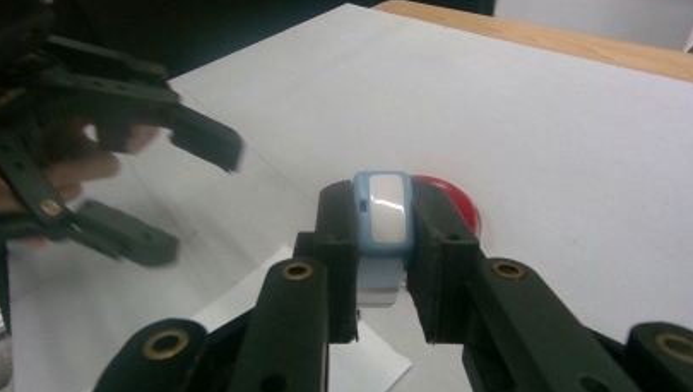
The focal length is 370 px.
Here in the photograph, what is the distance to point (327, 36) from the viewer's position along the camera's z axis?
19.24 inches

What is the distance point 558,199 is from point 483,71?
0.18 m

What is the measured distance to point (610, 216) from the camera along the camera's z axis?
0.725 ft

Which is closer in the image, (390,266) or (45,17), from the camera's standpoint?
(390,266)

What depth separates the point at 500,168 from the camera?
26.5cm

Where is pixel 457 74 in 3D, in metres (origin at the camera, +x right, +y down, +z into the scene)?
(0.111, -0.121, 0.369)

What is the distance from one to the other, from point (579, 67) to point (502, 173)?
170mm

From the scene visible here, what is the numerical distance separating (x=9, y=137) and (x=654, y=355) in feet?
0.68

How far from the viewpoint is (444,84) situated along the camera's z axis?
35.9 cm

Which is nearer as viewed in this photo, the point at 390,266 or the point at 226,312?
the point at 390,266

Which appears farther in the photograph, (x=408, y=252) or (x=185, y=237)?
(x=185, y=237)

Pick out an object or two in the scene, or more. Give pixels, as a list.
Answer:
- red dish (466, 202)

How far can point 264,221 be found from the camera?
266 millimetres

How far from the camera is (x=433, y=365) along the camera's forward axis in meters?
0.18

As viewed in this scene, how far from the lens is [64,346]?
218mm

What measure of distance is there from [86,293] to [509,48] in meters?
0.44

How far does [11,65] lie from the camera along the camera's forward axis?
6.42 inches

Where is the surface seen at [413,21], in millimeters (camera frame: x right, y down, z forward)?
(87, -229, 483)
